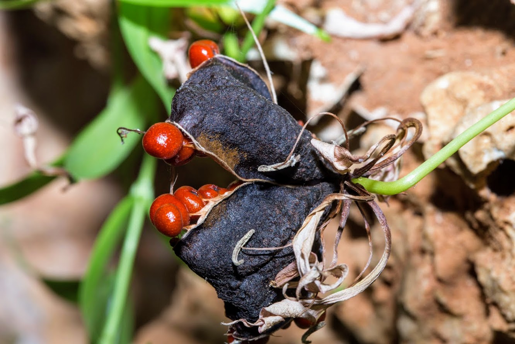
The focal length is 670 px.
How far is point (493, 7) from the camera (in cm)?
14.1
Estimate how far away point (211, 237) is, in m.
0.104
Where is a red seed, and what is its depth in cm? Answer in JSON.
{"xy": [162, 140], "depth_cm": 9.7}
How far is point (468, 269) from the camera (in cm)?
14.2
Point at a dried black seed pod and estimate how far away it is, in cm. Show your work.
Pixel: (244, 124)
Edges: (187, 81), (319, 180)
Apparent size = sqrt((319 - 187)^2 + (180 - 81)^2) = 165 px
Physical size: about 2.6 cm
Depth = focal length * physical size / apparent size = 670 * 2.6 / 165 = 10.6 cm
